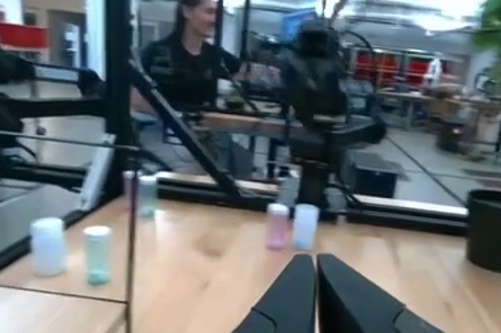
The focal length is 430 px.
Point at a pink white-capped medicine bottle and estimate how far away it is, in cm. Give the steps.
Pixel: (277, 210)
Endpoints: (276, 249), (279, 204)
Apparent size = sqrt((279 - 276)^2 + (249 - 204)^2) = 45 px
Real size ≈ 6.7 cm
Distance from the camera = focal length * real size / apparent size = 430 * 6.7 / 45 = 64.0 cm
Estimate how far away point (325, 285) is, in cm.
9.6
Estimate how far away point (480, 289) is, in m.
0.57
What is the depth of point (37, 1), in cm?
304.1
